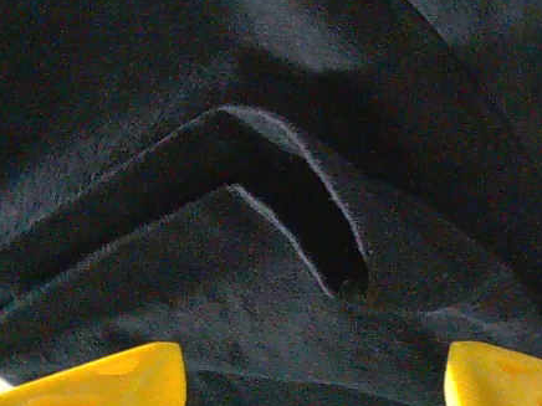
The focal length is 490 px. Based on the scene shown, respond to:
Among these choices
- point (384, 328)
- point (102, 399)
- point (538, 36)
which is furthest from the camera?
point (384, 328)

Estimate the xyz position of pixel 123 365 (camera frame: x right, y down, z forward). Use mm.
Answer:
(-24, 27, 83)

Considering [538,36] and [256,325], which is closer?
[538,36]

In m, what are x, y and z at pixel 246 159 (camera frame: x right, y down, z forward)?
(-0.006, -0.012, 0.130)

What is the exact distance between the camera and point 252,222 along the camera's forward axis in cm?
13.2

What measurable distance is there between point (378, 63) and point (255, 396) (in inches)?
4.51

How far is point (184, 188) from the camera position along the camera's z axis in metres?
0.131

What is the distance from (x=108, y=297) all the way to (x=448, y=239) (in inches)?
3.72

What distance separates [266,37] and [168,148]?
38mm

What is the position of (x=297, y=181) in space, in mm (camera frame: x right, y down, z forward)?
(7, -6, 129)

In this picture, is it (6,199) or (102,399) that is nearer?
(102,399)

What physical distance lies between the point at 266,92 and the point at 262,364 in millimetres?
80

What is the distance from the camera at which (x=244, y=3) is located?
4.79 inches

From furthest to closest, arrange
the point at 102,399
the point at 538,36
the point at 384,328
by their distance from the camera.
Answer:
the point at 384,328
the point at 538,36
the point at 102,399

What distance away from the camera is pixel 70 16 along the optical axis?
4.93 inches

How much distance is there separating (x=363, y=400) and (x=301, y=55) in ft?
0.376

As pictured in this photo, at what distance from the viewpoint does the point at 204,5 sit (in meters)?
0.124

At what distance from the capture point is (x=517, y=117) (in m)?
0.126

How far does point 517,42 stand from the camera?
0.118m

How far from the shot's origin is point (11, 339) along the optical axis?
149mm

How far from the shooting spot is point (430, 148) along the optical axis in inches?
4.94

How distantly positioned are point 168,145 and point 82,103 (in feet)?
0.084

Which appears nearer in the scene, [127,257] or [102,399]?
[102,399]
